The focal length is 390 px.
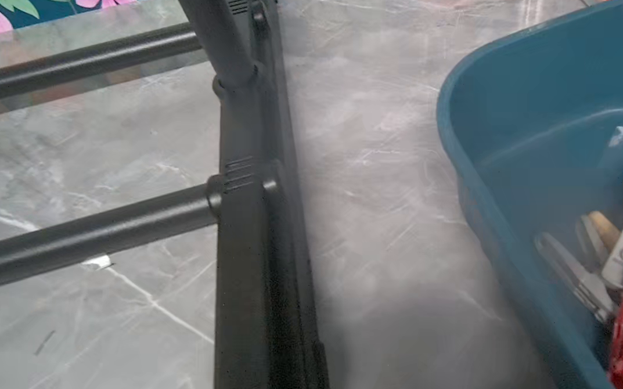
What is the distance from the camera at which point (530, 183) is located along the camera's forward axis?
0.633ft

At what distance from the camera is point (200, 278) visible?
0.22 metres

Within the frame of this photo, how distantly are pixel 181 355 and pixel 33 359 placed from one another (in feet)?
0.24

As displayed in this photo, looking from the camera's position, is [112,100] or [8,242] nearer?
[8,242]

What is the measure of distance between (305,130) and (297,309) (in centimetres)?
13.5

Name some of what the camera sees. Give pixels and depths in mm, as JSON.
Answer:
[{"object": "blue bin", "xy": [450, 112], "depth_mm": 165}]

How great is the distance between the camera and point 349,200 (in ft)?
0.73

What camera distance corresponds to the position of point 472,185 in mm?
132

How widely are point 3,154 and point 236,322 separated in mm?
262

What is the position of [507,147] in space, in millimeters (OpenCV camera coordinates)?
(113, -25, 207)

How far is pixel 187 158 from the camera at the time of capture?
27.8 cm

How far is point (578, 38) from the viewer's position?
179 mm

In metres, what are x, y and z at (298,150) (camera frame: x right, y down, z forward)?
(-0.005, -0.026, 0.258)

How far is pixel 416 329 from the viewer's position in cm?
16.9

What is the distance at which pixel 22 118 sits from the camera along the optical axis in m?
0.35

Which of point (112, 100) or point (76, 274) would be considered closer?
point (76, 274)

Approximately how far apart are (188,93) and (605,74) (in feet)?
0.93
